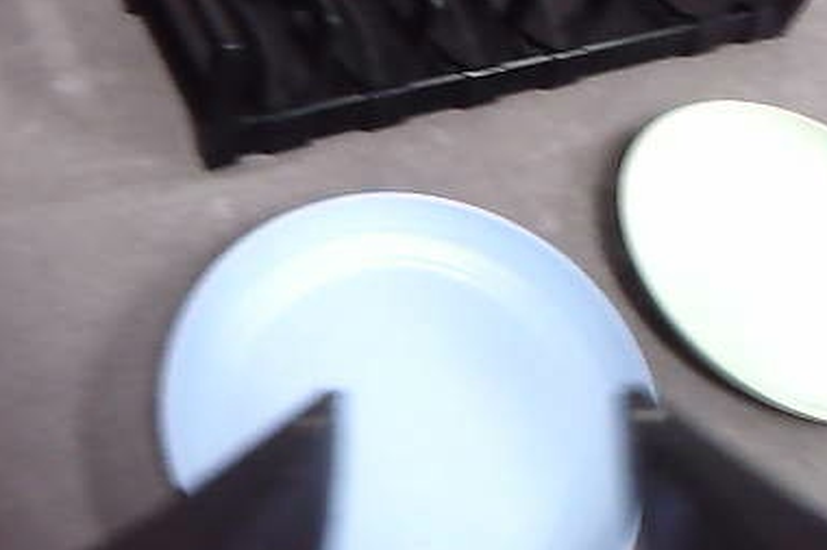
Question: side-to-side offset of the blue plate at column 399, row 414 from fingertips
A) 1.3 inches to the right B) 1.3 inches to the left
Answer: B)

Question: How far away from the viewer does the blue plate sit?
A) 6.4 inches B) 16.0 inches C) 10.1 inches D) 4.0 inches
Answer: B)

